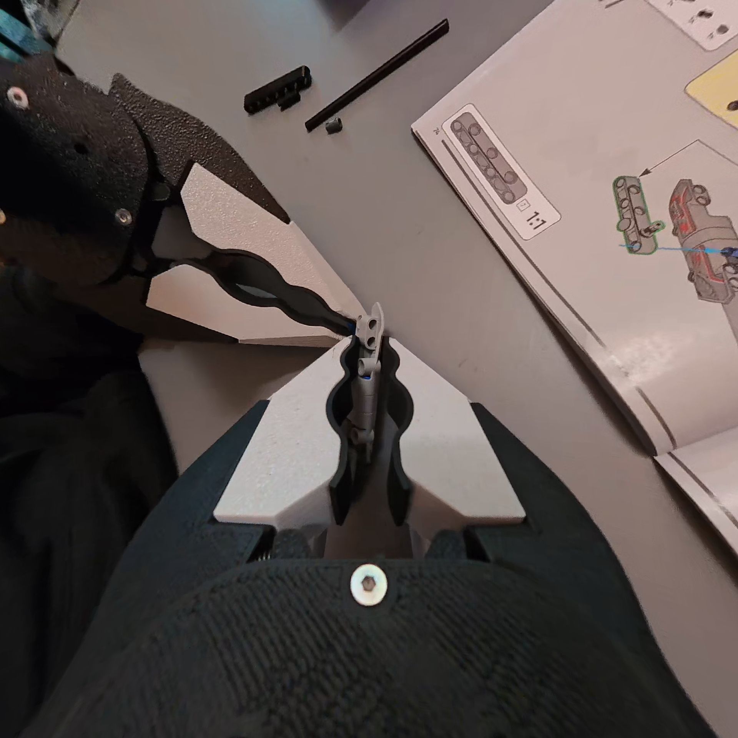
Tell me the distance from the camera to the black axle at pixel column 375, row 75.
18.2 cm

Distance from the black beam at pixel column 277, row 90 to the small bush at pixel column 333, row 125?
6.1 cm

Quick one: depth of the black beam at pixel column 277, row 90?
21.1 cm

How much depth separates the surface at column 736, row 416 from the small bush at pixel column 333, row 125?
8.7 cm

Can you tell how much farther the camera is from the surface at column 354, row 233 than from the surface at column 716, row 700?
7.8 cm

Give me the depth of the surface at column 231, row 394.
21.3 cm

